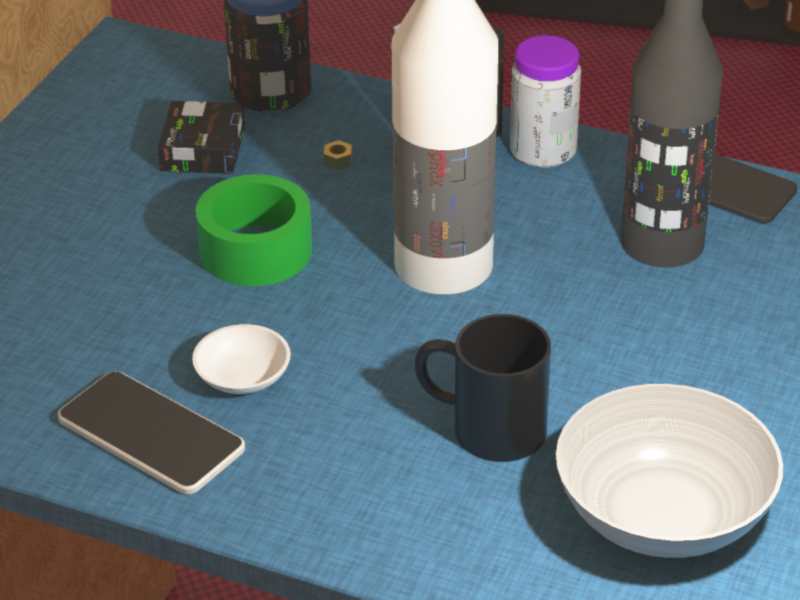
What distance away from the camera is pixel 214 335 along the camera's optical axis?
5.785 feet

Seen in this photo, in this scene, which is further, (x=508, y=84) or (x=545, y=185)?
(x=508, y=84)

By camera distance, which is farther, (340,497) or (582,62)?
(582,62)

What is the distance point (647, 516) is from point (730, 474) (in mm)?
76

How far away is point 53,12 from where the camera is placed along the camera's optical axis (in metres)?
2.091

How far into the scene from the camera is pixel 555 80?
1914mm

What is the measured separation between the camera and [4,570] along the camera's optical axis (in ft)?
7.517

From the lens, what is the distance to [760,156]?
349.9 cm

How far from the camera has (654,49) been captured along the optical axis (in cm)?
174.6

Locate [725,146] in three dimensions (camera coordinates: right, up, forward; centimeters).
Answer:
(54.9, 25.9, 352.2)

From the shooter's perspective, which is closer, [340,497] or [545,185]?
[340,497]

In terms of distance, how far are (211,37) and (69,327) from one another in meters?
2.058

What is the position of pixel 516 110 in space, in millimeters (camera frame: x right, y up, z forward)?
(109, 177, 1950)

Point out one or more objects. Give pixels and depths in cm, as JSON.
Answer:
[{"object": "box", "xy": [201, 137], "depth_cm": 197.5}, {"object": "nut", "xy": [337, 155], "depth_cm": 197.5}]

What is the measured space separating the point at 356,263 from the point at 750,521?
0.488 meters

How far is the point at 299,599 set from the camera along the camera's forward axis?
5.224 ft

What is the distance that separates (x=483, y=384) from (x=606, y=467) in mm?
120

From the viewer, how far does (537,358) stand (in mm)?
1676
